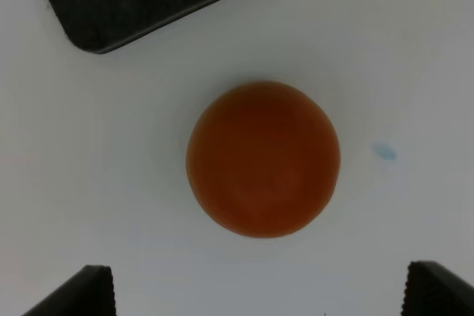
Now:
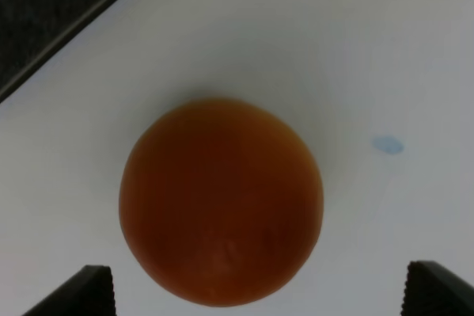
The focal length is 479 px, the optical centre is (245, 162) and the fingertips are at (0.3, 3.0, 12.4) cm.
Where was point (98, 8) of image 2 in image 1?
[211, 0]
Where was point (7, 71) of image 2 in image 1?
[136, 27]
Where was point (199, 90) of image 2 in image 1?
[255, 77]
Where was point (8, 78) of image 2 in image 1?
[134, 31]
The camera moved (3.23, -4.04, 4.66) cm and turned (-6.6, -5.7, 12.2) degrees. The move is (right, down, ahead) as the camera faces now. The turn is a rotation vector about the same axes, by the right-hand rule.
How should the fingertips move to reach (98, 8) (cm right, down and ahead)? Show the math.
Same point in image 1: (211, 0)
Lens distortion: small
Corrected for the turn = (211, 0) rotated by (6.6, 5.7, -12.2) degrees = (217, -56)
Disparity in x = 217 - 98 = 119 px
Pixels from centre = 217 - 245 = -28 px
Depth = (focal length · move right - pixels from centre · move ahead) / disparity = (479 · 3.23 - (-28) · 4.66) / 119 = (1547.17 - (-130.48)) / 119 = 1677.65 / 119 = 14.1 cm
Right of the camera = (x - centre x) · depth / focal length = (98 - 245) · 14.1 / 479 = -4.3 cm
Down from the camera = (y - centre y) · depth / focal length = (8 - 162) · 14.1 / 479 = -4.5 cm
From the fingertips = (right, down, depth) - fingertips = (-4.3, -4.5, 14.1) - (0.3, 3.0, 12.4) = (-4.6, -7.5, 1.7) cm
Between the fingers? no
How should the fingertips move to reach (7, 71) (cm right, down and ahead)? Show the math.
Same point in image 1: (136, 27)
Lens distortion: small
Corrected for the turn = (136, 27) rotated by (6.6, 5.7, -12.2) degrees = (150, -9)
Disparity in x = 150 - 7 = 143 px
Pixels from centre = 150 - 245 = -95 px
Depth = (focal length · move right - pixels from centre · move ahead) / disparity = (479 · 3.23 - (-95) · 4.66) / 143 = (1547.17 - (-442.7)) / 143 = 1989.87 / 143 = 13.9 cm
Right of the camera = (x - centre x) · depth / focal length = (7 - 245) · 13.9 / 479 = -6.9 cm
Down from the camera = (y - centre y) · depth / focal length = (71 - 162) · 13.9 / 479 = -2.6 cm
From the fingertips = (right, down, depth) - fingertips = (-6.9, -2.6, 13.9) - (0.3, 3.0, 12.4) = (-7.2, -5.6, 1.5) cm
Between the fingers? no
